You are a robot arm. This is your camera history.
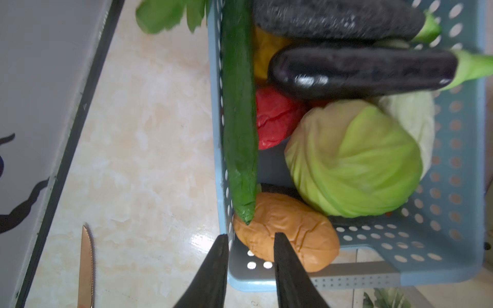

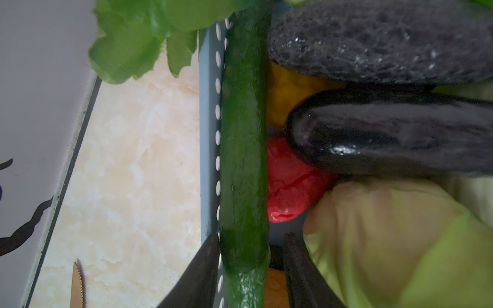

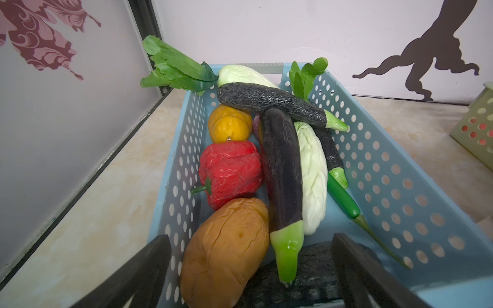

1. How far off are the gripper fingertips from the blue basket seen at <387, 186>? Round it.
Around 0.16m, I'd say.
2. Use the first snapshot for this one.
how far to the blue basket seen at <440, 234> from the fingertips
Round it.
0.20m from the fingertips.
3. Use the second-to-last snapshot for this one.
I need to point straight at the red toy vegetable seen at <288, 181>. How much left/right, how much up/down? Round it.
It needs 0.03m right and 0.02m up.
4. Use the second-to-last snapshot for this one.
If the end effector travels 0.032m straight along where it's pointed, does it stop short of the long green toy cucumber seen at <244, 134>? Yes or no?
no
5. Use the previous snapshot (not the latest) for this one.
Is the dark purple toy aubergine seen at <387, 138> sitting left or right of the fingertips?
I'm going with right.
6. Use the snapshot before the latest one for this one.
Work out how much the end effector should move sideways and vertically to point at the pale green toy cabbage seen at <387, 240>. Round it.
0.06m right and 0.02m up to line up with the pale green toy cabbage seen at <387, 240>.
